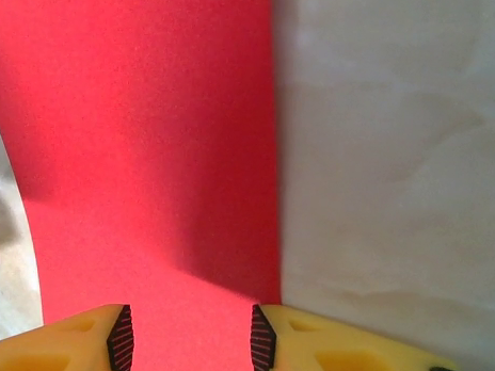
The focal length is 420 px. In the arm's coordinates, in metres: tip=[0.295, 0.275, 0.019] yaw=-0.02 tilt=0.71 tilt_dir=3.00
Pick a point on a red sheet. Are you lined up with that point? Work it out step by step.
Red sheet: pixel (113, 21)
Spot straight below the gripper: (217, 304)
Offset right in the picture ~ -0.028 m
Offset up in the picture ~ 0.063 m
Picture right, in the arm's axes = (cos(yaw), sin(yaw)) = (cos(-0.02), sin(-0.02)) = (1.000, -0.020)
Picture up, in the arm's axes = (-sin(yaw), cos(yaw)) = (0.020, 1.000)
Move = offset right * picture right + offset up * picture up = -0.028 * (1.000, -0.020) + 0.063 * (0.020, 1.000) = (-0.027, 0.064) m
New position = tip + move = (0.295, 0.275) + (-0.027, 0.064) = (0.268, 0.339) m
Distance to move = sqrt((-0.027)**2 + 0.064**2) = 0.069 m
Lined up (within 0.02 m)? 0.069 >= 0.02, so no
